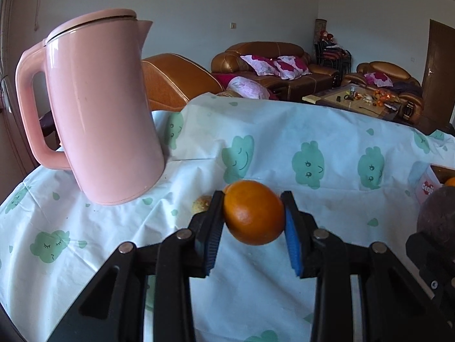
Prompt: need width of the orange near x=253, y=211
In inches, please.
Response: 1.3 inches

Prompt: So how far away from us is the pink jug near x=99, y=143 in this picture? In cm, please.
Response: 16.4 centimetres

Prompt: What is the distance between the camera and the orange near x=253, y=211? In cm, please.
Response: 9.5 centimetres

